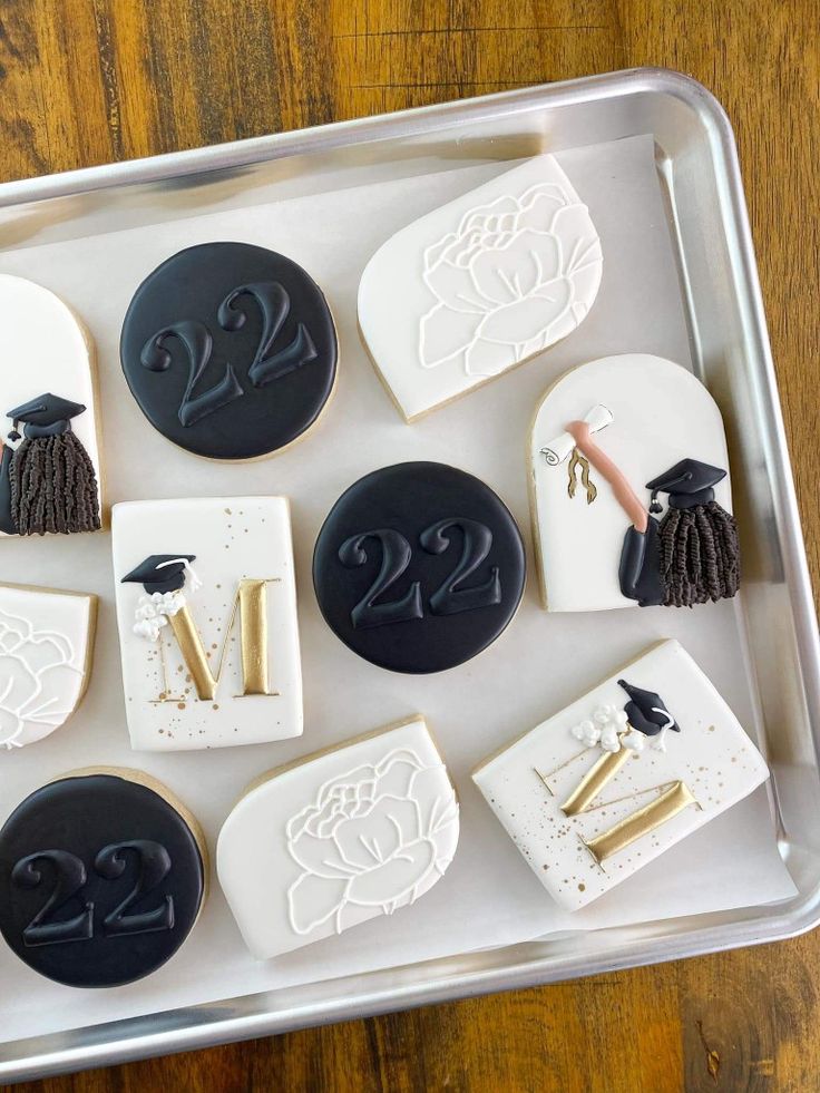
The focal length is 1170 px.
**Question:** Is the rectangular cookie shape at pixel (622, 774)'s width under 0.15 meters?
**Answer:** yep

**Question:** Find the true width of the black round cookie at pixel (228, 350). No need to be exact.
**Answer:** 0.08 meters

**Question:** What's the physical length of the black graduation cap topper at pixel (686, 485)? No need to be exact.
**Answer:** 0.03 meters

